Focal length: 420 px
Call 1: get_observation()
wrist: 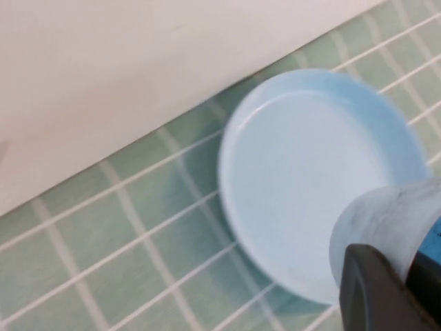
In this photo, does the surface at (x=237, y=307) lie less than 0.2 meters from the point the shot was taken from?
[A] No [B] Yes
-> [A] No
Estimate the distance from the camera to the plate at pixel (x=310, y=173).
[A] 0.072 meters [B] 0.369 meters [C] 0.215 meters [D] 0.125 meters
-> [B] 0.369 meters
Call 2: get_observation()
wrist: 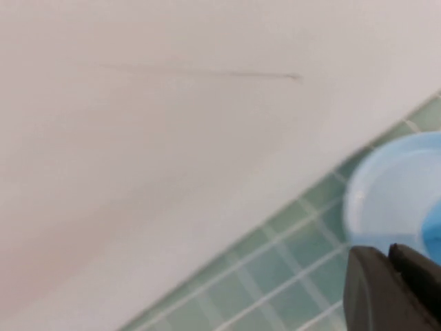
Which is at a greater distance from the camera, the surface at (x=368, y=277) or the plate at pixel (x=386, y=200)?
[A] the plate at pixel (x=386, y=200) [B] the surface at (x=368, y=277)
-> [A] the plate at pixel (x=386, y=200)
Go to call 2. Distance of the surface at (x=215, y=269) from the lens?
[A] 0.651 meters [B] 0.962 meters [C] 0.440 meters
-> [C] 0.440 meters
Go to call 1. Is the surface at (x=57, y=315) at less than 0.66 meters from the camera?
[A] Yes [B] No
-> [A] Yes
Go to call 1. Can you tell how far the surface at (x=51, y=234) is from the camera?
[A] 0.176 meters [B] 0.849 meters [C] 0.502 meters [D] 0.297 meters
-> [D] 0.297 meters
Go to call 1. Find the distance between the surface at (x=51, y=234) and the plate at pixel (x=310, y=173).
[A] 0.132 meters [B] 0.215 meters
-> [B] 0.215 meters
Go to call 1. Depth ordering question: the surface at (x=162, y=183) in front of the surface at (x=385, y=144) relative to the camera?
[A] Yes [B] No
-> [A] Yes
